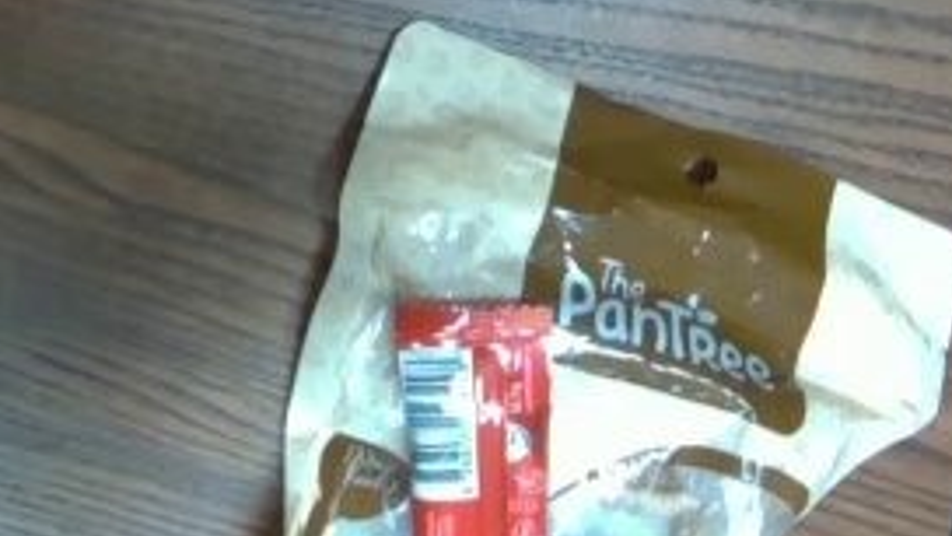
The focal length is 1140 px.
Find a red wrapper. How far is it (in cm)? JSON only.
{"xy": [467, 345], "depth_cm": 24.5}
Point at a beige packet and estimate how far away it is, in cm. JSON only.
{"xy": [747, 285], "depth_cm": 25.8}
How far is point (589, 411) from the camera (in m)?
0.250
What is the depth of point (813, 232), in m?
0.266
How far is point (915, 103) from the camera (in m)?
0.274
